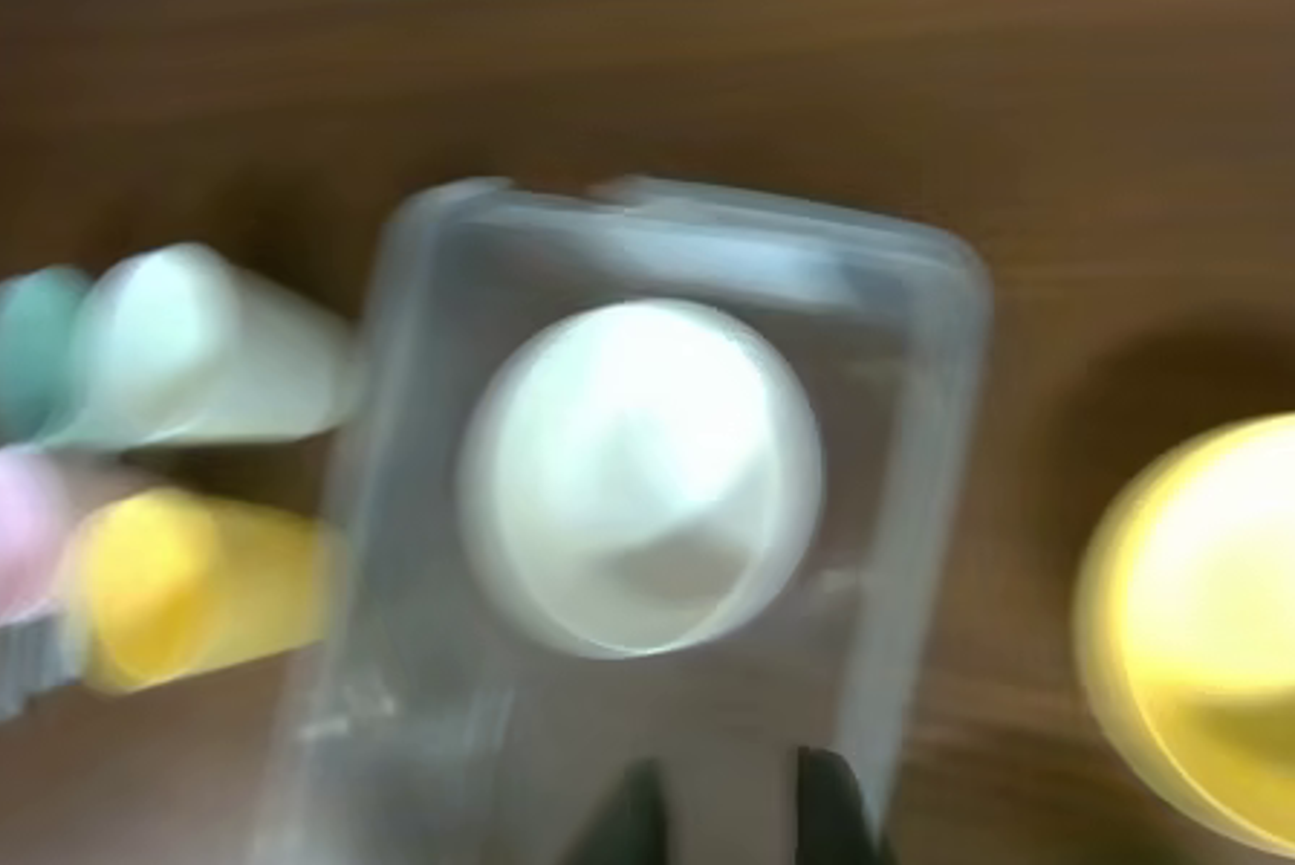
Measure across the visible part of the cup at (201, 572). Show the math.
Physical size ~ 7.2 cm
Edge pixels: (187, 494), (220, 668)
Size in the image = sqrt((220 - 187)**2 + (668 - 494)**2) = 177 px
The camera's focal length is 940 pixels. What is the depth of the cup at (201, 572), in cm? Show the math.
Depth = focal length * physical size / size in the image = 940 * 7.2 / 177 = 38.2 cm
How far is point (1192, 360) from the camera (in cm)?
31.0
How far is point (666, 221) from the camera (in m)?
0.287
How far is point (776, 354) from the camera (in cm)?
36.5
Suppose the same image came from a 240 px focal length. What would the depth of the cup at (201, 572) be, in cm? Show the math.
Depth = focal length * physical size / size in the image = 240 * 7.2 / 177 = 9.8 cm
